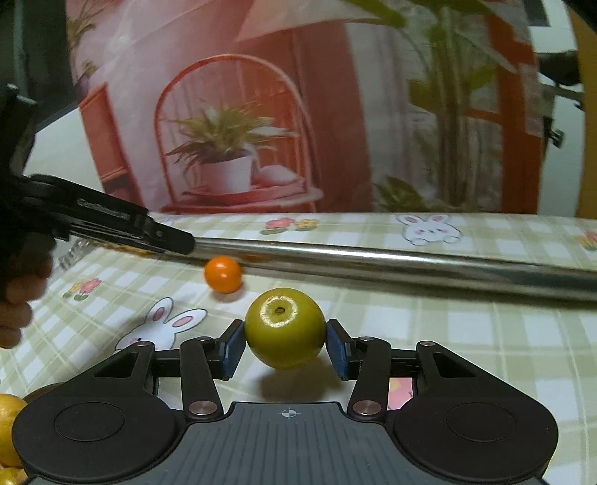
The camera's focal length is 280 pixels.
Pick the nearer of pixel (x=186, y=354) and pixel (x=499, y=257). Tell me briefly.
Between pixel (x=499, y=257) and pixel (x=186, y=354), the nearer to the camera turns out to be pixel (x=186, y=354).

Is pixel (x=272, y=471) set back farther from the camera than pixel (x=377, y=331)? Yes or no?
No

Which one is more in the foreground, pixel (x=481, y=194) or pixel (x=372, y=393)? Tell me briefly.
From the camera's viewpoint, the closer of pixel (x=481, y=194) and pixel (x=372, y=393) is pixel (x=372, y=393).

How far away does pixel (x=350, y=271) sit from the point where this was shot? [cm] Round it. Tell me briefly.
Seen from the camera, pixel (x=350, y=271) lies at a depth of 24 cm.

